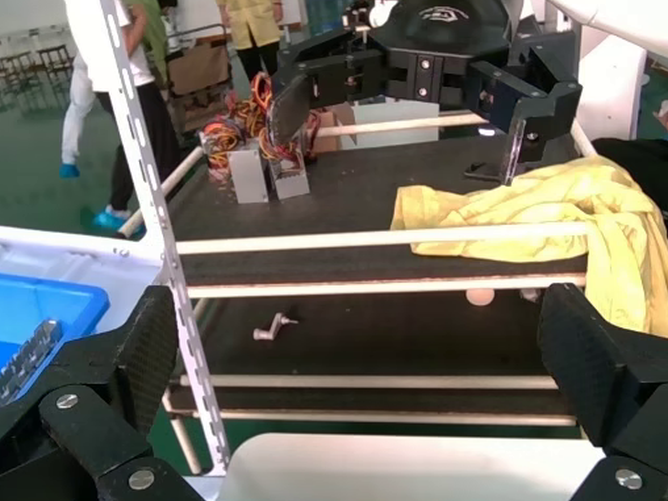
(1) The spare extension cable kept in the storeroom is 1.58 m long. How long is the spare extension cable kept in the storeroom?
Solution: The spare extension cable is 1.58 m long.
(2) What's the distance from my viewpoint to the spot at (193, 190)? [feet] Answer in a sentence.
Solution: The photo places the spot at (193, 190) at a depth of 5.3 ft.
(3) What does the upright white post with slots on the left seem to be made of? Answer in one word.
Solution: Metal
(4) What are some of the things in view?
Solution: Shelves, bundled wires, cloth, a blue bin, people, robot grippers
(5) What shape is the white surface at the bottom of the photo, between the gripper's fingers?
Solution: Rectangular with rounded corners
